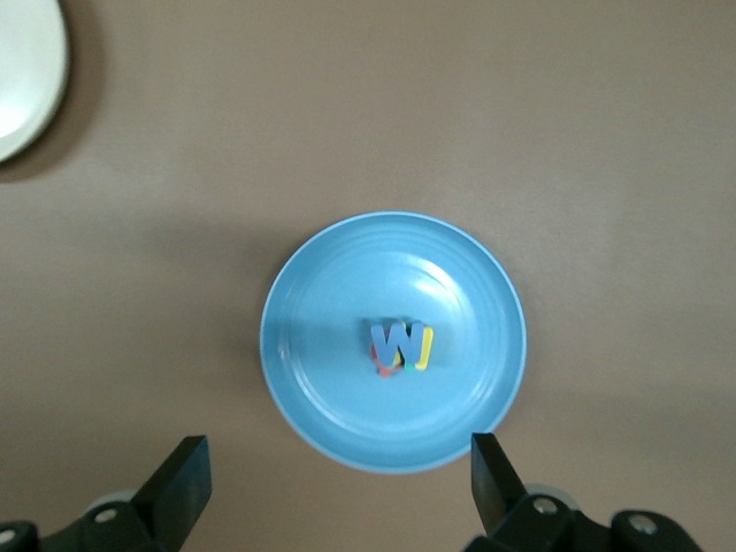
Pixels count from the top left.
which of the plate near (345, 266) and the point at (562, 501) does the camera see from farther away The plate near (345, 266) is deeper.
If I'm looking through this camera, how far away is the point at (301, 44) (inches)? 13.6 inches, roughly.
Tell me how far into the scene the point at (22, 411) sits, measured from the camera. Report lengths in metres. The depth is 0.382 metres.
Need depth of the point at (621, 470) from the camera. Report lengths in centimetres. Roughly 34.8 centimetres.
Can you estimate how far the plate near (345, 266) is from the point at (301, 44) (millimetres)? Roughly 177 millimetres.
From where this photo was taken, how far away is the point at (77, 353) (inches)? Estimated at 14.8 inches.
